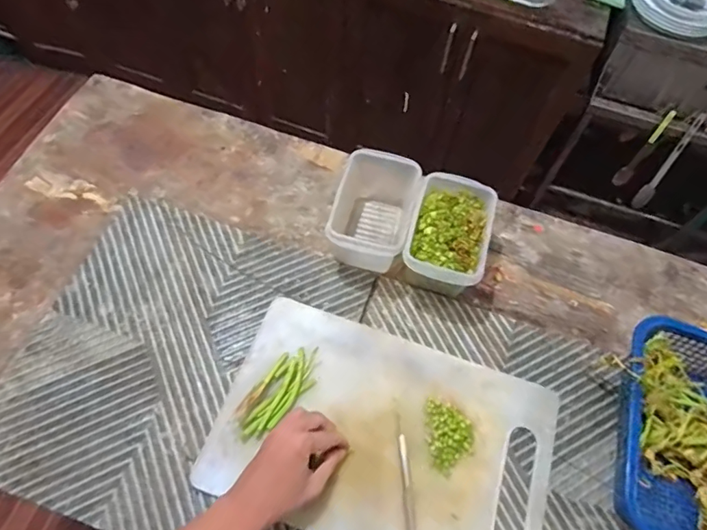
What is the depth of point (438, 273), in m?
0.65
